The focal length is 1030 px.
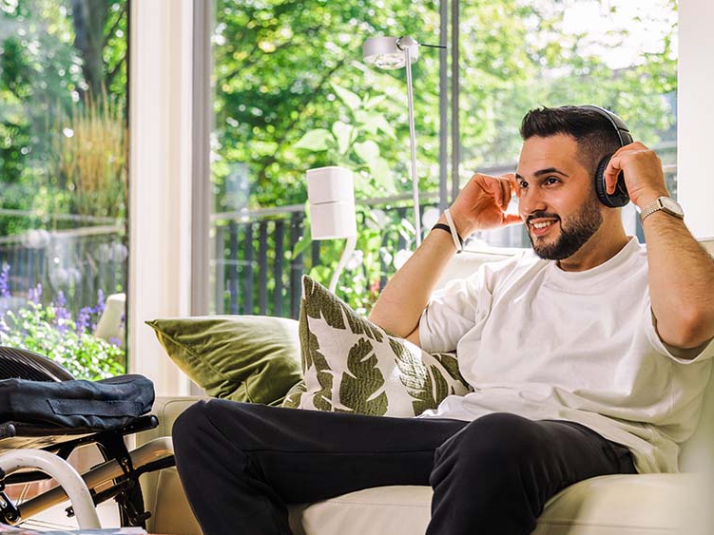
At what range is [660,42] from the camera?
4264 millimetres

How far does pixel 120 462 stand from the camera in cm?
208

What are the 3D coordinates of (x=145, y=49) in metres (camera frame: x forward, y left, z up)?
(4.23, 0.87, 0.89)

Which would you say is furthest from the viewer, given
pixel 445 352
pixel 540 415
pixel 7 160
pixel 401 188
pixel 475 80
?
pixel 475 80

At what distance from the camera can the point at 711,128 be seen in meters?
2.56

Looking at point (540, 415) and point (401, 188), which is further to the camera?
point (401, 188)

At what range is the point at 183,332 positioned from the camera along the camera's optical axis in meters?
2.38

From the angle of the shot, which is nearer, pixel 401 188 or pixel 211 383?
pixel 211 383

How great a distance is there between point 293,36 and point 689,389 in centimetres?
432

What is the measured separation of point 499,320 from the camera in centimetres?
200

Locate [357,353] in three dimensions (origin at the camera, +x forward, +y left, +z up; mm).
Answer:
(1993, -2, -166)

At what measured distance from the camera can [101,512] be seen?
3410 mm

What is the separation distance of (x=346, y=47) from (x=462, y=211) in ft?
11.9

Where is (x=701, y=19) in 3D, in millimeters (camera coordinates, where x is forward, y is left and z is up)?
(2585, -871, 628)

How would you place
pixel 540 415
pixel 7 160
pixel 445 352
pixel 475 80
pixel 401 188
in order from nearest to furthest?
pixel 540 415 → pixel 445 352 → pixel 7 160 → pixel 401 188 → pixel 475 80

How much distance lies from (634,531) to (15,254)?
126 inches

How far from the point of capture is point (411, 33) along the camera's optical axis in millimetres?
5410

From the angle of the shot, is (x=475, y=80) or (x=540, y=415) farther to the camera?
(x=475, y=80)

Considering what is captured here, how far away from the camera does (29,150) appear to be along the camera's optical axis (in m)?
4.09

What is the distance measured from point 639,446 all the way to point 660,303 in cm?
24

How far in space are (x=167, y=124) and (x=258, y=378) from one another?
7.41 feet

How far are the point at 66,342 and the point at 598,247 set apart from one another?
8.93ft

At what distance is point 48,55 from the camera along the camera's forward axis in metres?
4.13
